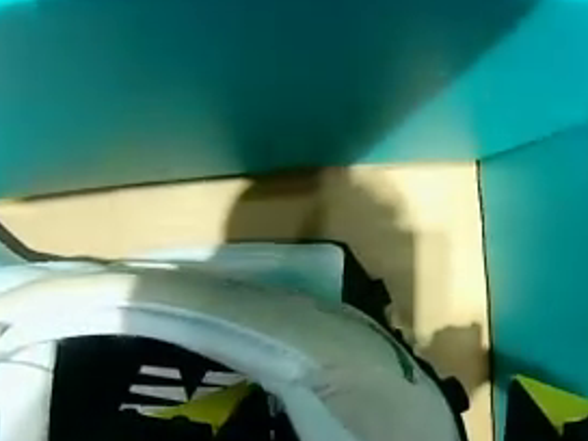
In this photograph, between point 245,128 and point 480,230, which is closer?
point 245,128

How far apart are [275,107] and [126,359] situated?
8.8 cm

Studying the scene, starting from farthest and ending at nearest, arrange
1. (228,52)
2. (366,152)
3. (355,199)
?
(355,199) → (366,152) → (228,52)

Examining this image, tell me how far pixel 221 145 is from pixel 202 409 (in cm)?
6.5

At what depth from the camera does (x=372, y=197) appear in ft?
0.552

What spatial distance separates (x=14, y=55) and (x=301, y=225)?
0.126 metres

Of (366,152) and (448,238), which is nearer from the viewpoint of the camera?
(366,152)

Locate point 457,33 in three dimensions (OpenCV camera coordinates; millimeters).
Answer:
(21, -26, 56)

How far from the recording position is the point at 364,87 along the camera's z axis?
0.258 feet

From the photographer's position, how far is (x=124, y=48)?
5.6cm

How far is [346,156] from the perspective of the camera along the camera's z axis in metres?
0.145

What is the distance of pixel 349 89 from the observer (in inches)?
3.14

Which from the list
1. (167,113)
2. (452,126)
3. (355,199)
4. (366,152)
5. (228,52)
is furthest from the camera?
(355,199)

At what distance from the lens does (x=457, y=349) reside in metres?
0.168

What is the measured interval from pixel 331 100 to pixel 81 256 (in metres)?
0.126

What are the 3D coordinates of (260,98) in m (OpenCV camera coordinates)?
(-0.007, -0.022, 0.082)

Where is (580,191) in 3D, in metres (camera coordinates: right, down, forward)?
(0.076, -0.008, 0.105)

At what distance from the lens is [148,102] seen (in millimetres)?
79

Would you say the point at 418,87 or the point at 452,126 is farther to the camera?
the point at 452,126

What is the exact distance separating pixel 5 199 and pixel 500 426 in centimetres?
22.3

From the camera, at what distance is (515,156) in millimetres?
139

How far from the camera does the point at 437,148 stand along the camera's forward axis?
0.452ft

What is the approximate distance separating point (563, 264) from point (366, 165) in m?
0.079
